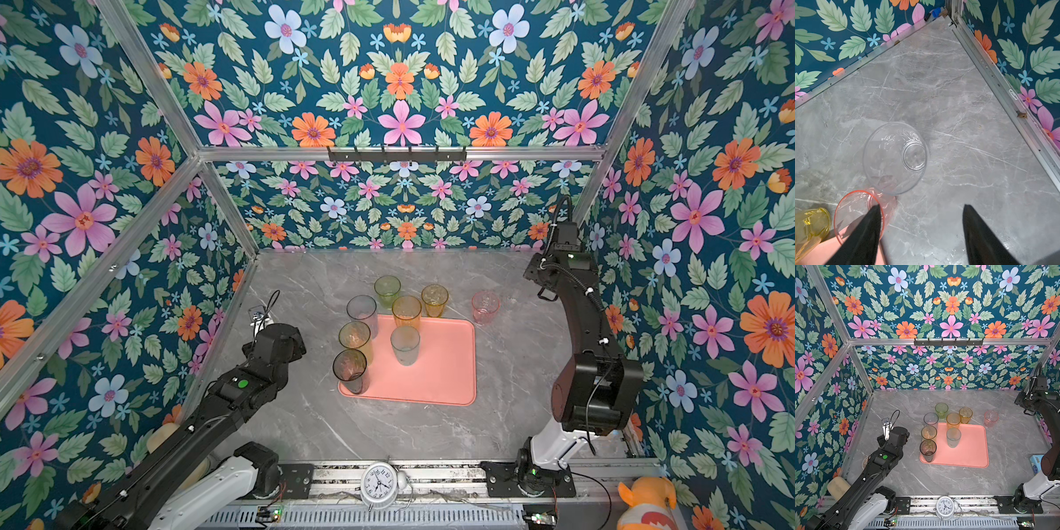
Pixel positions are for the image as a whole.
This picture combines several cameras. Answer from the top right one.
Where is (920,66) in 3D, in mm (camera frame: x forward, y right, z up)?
(347, -16, 147)

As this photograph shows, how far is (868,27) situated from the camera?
13.09 inches

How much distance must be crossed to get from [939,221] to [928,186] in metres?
0.07

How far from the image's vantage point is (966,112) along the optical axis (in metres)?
0.32

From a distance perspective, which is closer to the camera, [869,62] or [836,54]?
[836,54]

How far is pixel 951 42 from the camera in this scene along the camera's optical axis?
34.6 centimetres

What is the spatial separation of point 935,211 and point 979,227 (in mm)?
246

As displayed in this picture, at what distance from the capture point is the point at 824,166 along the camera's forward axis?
341mm

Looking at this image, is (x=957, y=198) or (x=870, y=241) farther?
(x=957, y=198)

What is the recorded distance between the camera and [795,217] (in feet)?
0.85

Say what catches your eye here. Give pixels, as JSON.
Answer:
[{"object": "clear glass", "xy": [895, 158]}]

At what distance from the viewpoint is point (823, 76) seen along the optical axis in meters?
0.38

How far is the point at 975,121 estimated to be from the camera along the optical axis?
0.31m

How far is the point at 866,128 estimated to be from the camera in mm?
342

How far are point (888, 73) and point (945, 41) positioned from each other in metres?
0.15

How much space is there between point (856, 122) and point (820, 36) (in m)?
0.18

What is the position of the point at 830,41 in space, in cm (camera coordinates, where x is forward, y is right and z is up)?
(31.4, -21.7, 19.0)

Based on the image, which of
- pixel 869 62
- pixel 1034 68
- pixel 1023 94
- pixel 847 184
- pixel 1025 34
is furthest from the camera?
pixel 869 62
